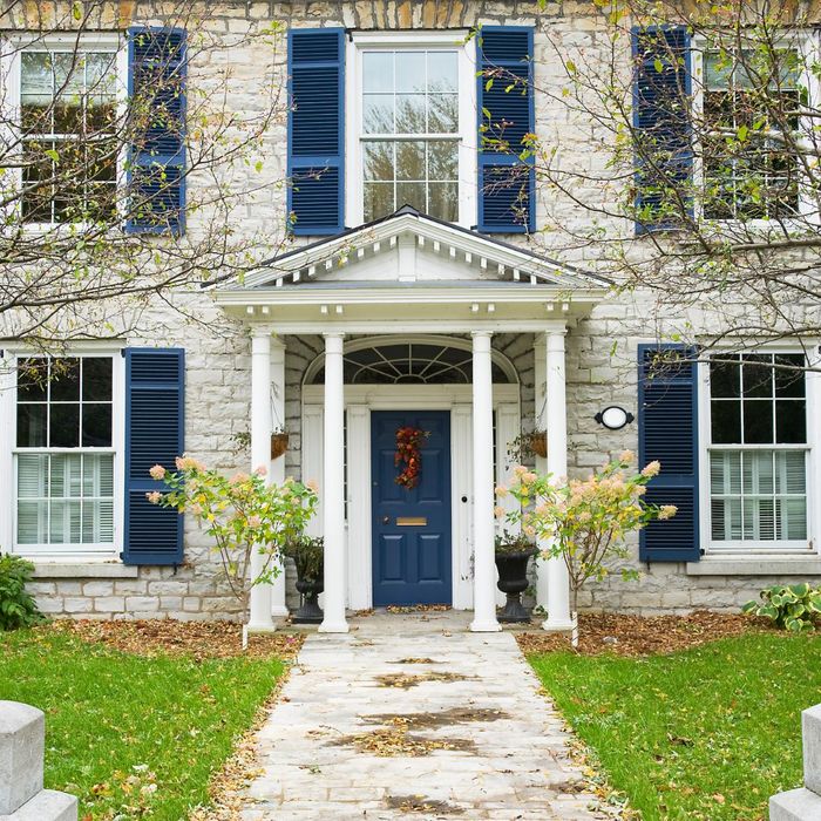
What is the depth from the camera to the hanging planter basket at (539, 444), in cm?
1043.0
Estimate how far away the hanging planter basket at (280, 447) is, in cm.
1027.3
